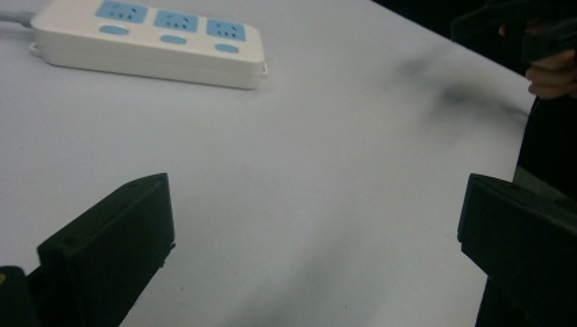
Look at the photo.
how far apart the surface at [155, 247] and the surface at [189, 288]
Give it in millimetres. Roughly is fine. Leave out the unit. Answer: 77
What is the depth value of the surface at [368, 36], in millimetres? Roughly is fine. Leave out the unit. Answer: 432
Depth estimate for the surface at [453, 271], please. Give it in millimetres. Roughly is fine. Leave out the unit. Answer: 191
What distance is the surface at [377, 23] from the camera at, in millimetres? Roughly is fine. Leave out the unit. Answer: 478
